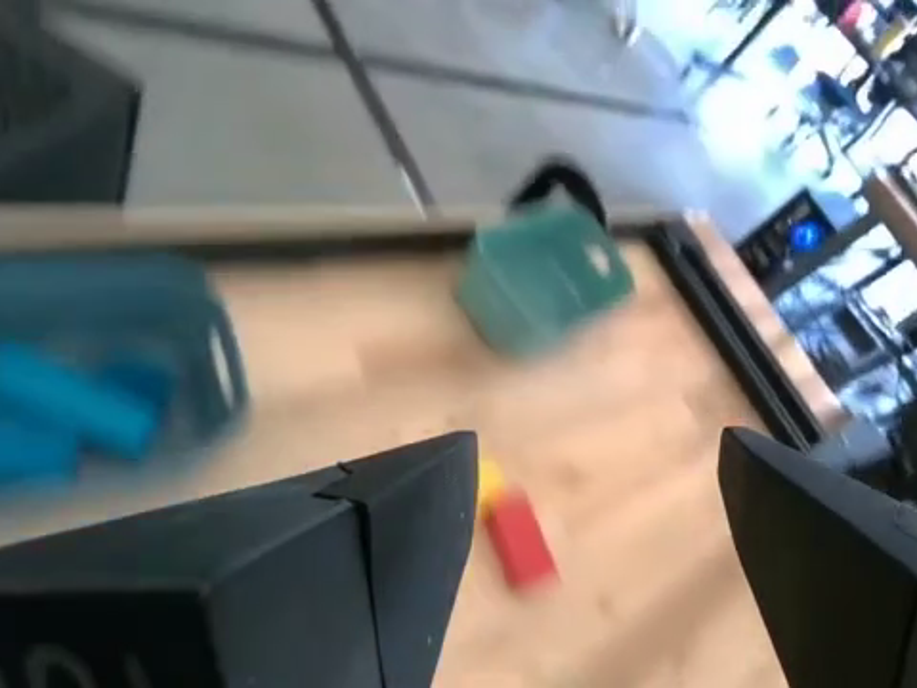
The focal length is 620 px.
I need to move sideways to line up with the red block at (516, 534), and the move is 2.7 cm left.
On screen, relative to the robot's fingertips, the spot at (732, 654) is lower.
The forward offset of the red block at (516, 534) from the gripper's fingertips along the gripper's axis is 24.1 cm.
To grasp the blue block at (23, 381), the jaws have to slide left.
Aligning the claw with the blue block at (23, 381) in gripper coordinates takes 25.0 cm left and 5.5 cm down.
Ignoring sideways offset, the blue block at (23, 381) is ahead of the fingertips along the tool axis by 16.3 cm.
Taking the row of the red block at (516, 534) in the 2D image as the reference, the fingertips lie above it.
